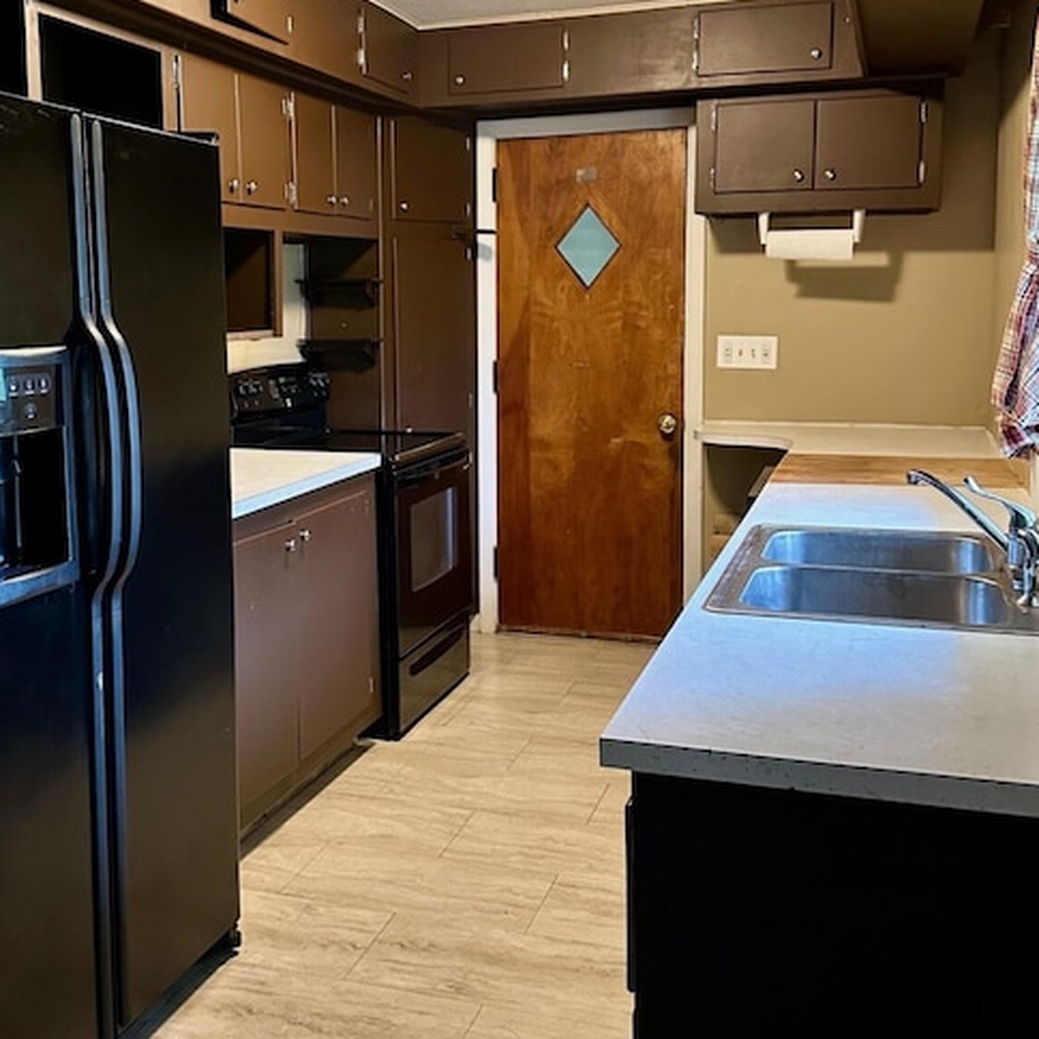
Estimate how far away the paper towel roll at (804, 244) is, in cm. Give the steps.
Opposite edges: (763, 245), (856, 244)
Real span ≈ 34.3 cm
Apparent span = √((856 − 763)² + (245 − 244)²) = 93 px
Focal length ≈ 1230 px
Distance = focal length × real span / apparent span = 1230 × 34.3 / 93 = 453.6 cm
